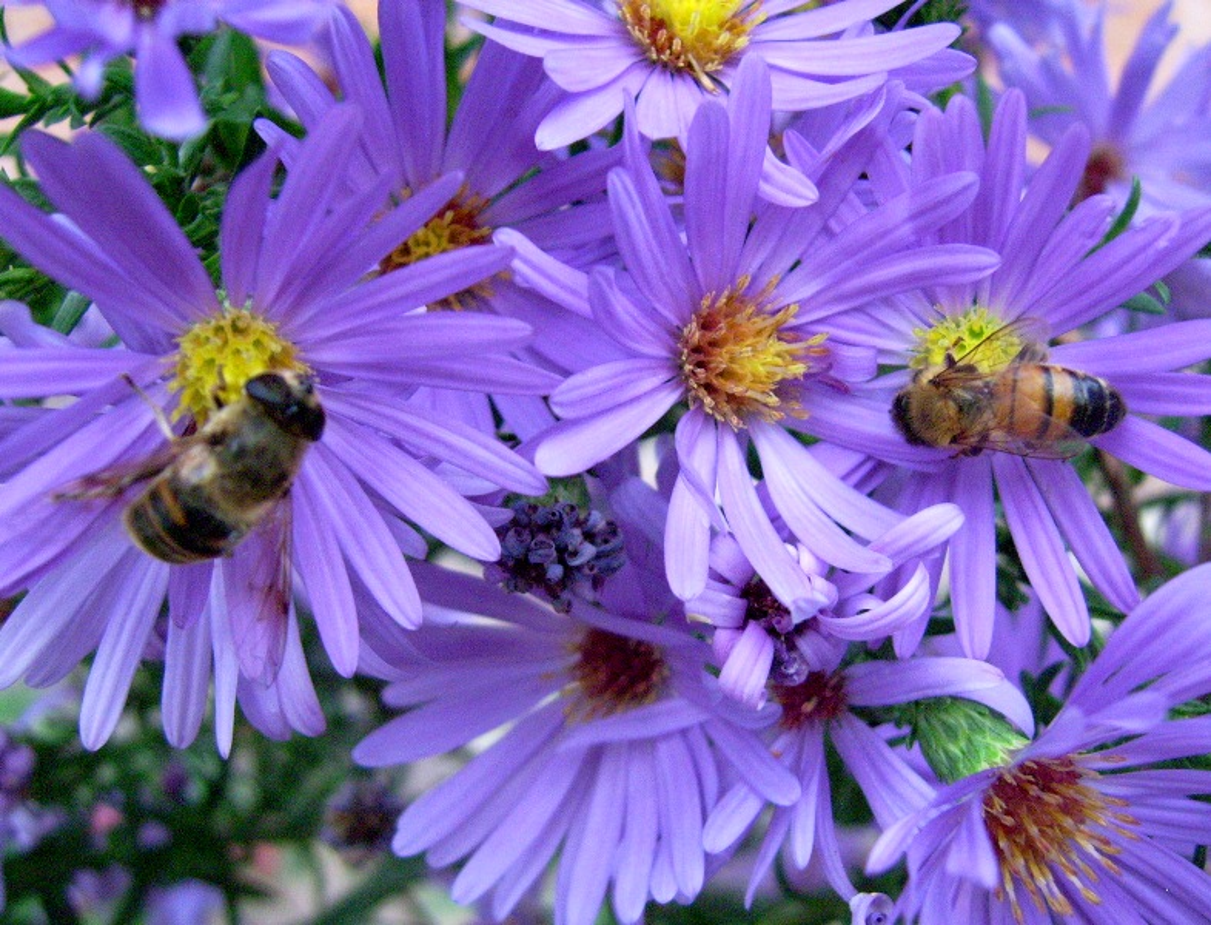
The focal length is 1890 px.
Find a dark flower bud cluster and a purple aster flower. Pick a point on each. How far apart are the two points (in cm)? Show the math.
Dark flower bud cluster: pixel (556, 552), depth: about 10.6 cm
Purple aster flower: pixel (740, 336), depth: about 11.7 cm
Offset across the image: about 1.7 cm
Depth offset = 11.7 - 10.6 = 1.1 cm
Straight-line distance = sqrt(offset across the image^2 + depth offset^2) = sqrt(1.7^2 + 1.1^2) = 2.0 cm
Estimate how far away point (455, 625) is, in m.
0.119
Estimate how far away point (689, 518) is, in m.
0.105
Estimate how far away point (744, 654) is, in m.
0.104
